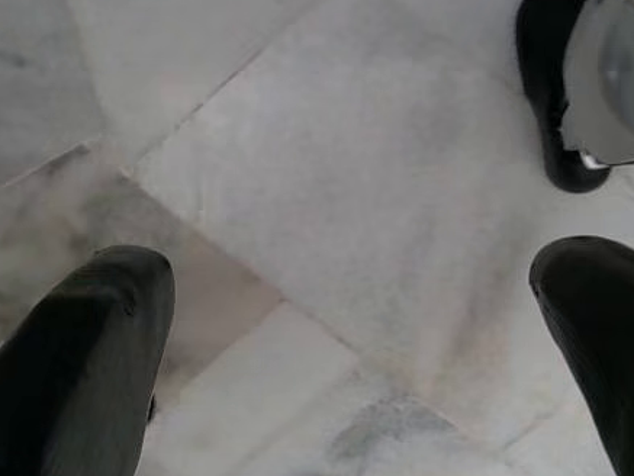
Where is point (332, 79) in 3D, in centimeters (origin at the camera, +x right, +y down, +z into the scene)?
(1.7, -16.3, 60.5)

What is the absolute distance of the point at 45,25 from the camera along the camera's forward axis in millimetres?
650

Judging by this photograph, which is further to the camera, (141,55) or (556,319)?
(141,55)

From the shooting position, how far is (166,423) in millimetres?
748

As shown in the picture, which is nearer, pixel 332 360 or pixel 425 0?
pixel 425 0

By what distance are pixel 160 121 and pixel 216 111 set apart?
0.067 metres

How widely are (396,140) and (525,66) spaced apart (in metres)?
0.142

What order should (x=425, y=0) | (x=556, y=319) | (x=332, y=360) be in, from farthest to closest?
1. (x=332, y=360)
2. (x=425, y=0)
3. (x=556, y=319)

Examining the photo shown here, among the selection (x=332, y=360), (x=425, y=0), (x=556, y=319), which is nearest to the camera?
(x=556, y=319)

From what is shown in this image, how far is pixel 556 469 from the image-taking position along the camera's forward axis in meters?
0.661

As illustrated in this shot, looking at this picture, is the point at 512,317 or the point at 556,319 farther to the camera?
the point at 512,317

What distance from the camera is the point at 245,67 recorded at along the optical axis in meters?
0.617

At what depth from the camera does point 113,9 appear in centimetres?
62.8

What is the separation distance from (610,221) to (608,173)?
2.01 inches

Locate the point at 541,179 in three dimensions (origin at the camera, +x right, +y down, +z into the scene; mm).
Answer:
(228, -59, 594)

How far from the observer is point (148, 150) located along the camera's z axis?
660 mm

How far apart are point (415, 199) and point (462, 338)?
0.162 metres

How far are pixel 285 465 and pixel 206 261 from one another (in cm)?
27.1

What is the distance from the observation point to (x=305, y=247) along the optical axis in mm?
651

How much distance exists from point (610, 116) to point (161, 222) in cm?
51.9

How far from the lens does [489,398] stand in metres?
0.655

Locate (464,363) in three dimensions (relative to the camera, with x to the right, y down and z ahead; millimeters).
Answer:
(164, 139, 650)

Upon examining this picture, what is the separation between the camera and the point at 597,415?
9.2 centimetres
